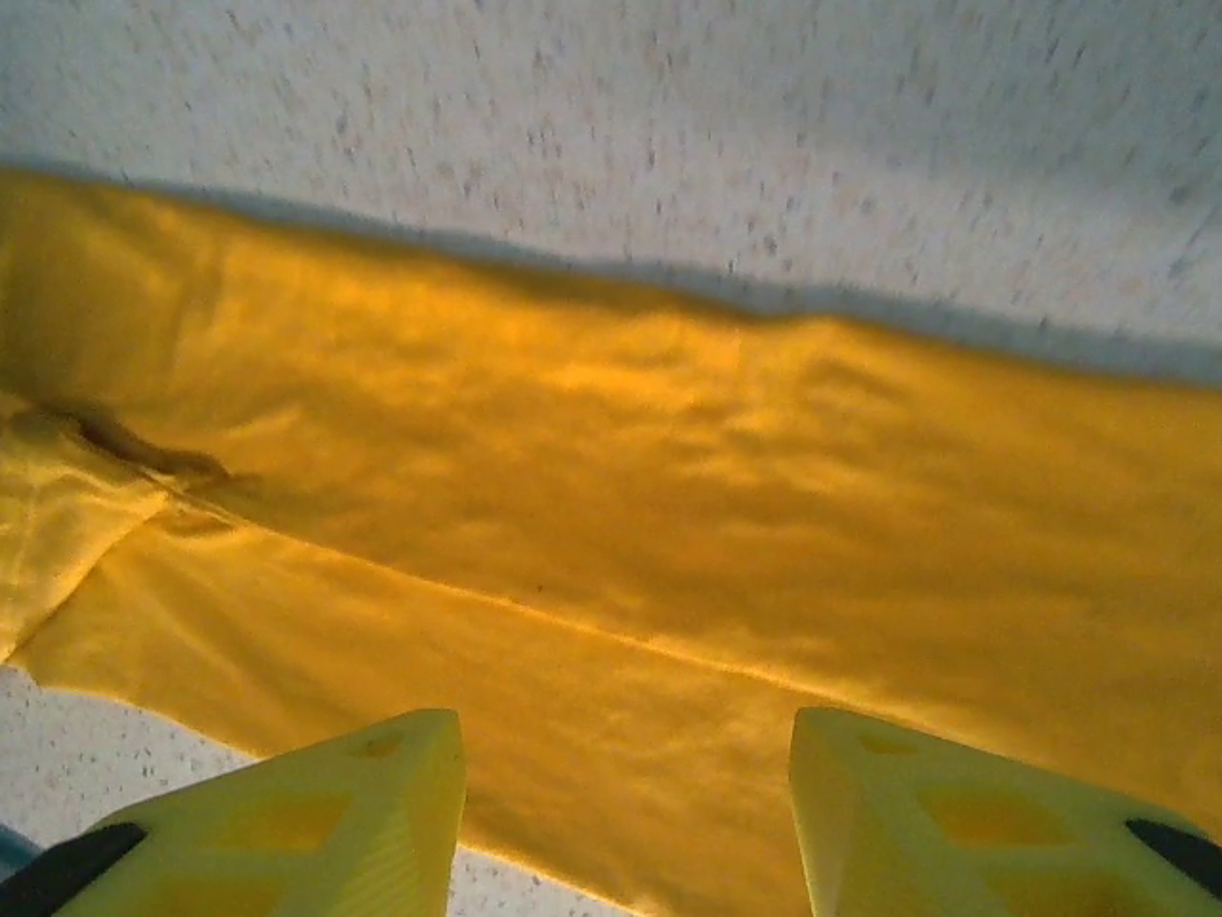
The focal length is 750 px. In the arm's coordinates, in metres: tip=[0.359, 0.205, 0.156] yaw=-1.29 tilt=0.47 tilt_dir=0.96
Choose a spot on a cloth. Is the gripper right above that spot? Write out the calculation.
Cloth: at (625, 524)
Going straight down, the gripper lands at: (762, 535)
Gap right in the image ≈ -0.043 m
Gap up in the image ≈ 0.002 m
Image right, in the arm's axes = (cos(yaw), sin(yaw)) = (cos(-1.29), sin(-1.29)) = (0.277, -0.961)
Image up, in the arm's axes = (-sin(yaw), cos(yaw)) = (0.961, 0.277)
Move = gap right × image right + gap up × image up = -0.043 × (0.277, -0.961) + 0.002 × (0.961, 0.277) = (-0.010, 0.042) m
Target = tip + move = (0.359, 0.205) + (-0.010, 0.042) = (0.349, 0.247) m
Length of the move = √((-0.010)² + 0.042²) = 0.043 m
Lined up (within 0.02 m)? 0.043 ≥ 0.02, so no
